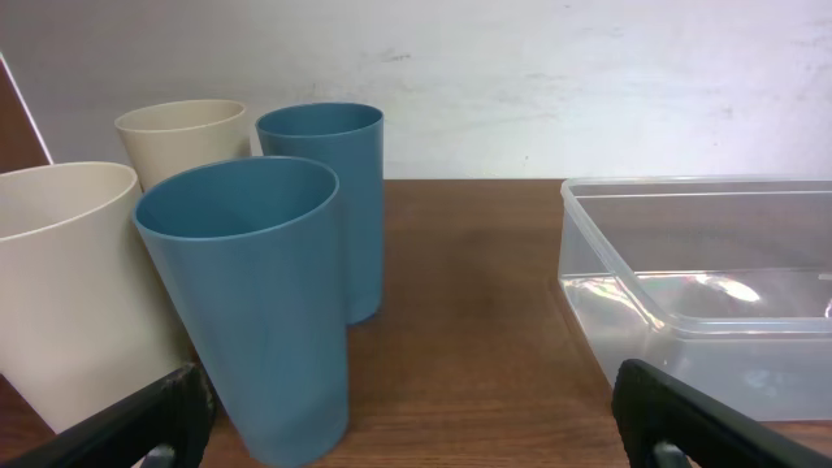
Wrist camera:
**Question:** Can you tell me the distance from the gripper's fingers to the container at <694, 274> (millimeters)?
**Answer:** Approx. 421 mm.

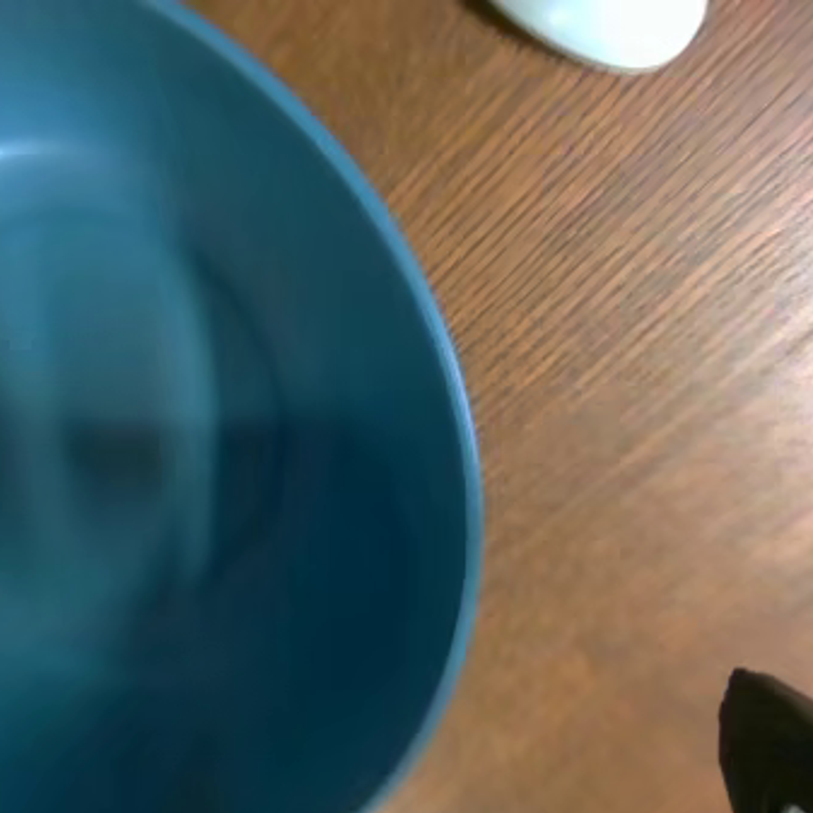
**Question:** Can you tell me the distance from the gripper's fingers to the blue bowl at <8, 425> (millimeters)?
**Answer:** Approx. 120 mm.

